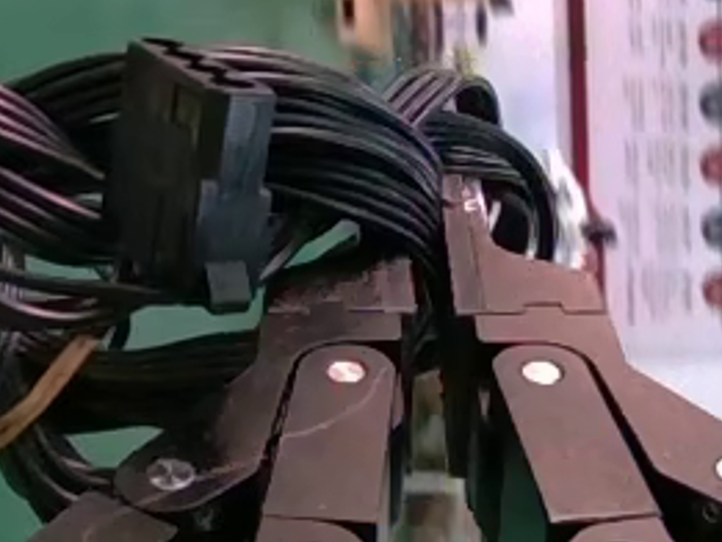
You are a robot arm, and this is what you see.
In the real scene, point (712,333) and point (717,358) are separated by 0.5 ft, point to point.
From point (604,123) to point (704,363) it is 5.4 ft.
Point (717,358) lies at roughly 24.8 ft from the camera.
Seen from the camera, point (704,363) lies at a depth of 24.9 ft.
The photo places point (604,123) at a depth of 23.7 ft.
The z-distance from the camera to point (712,333) is 24.7 ft.
